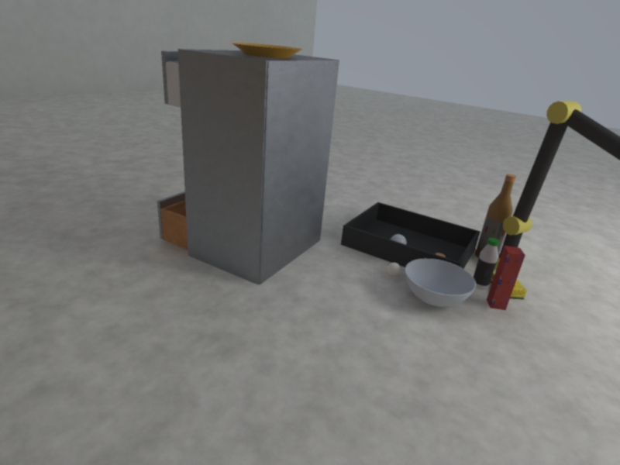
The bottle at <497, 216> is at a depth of 136cm.
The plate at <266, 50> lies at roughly 101cm from the camera.
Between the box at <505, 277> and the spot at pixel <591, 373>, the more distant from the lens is the box at <505, 277>.
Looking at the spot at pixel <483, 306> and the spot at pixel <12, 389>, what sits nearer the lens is the spot at pixel <12, 389>.
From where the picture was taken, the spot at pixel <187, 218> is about 123cm away.
